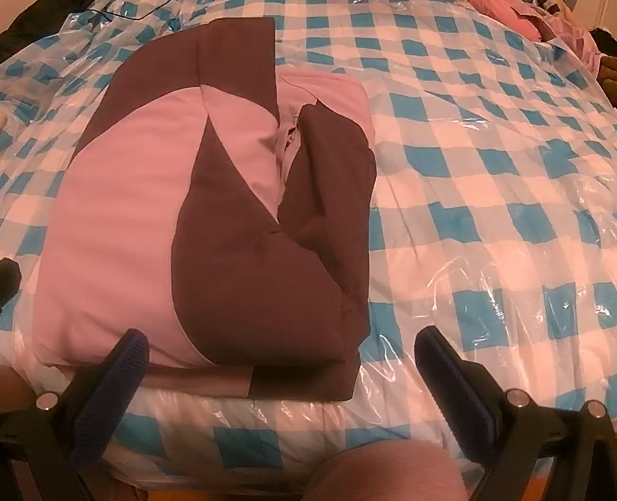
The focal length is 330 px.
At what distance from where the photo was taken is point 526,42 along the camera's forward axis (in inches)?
24.30

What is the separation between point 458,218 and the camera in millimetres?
333

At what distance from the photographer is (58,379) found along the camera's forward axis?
24.7cm

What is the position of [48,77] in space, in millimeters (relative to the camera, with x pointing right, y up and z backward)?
(-588, 399, -487)

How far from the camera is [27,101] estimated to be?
466 millimetres

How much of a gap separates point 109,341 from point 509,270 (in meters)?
0.347

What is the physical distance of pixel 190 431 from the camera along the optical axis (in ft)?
0.789

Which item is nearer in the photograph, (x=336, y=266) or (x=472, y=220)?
(x=336, y=266)

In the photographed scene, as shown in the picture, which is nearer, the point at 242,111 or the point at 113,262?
the point at 113,262

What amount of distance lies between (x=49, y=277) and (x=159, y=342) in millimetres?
117

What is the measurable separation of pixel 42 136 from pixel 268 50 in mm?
556

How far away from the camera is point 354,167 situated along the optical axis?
23.8 centimetres

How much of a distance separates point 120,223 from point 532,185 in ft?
1.516

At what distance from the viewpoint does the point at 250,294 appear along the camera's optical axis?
0.149 metres

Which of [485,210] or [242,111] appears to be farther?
[485,210]

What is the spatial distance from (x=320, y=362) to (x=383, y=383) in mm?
125

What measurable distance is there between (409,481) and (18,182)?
0.664m

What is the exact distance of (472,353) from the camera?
250 mm

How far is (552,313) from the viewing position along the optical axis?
0.257 meters

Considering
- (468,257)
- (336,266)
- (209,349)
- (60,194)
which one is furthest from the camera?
(468,257)

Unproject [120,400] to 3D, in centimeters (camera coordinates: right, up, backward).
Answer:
(-5.1, -4.3, -7.3)

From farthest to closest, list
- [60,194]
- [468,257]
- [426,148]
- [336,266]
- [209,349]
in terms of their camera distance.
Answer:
1. [426,148]
2. [468,257]
3. [60,194]
4. [336,266]
5. [209,349]

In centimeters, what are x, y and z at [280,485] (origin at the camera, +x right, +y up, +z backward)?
(-2.2, -23.2, -25.9)
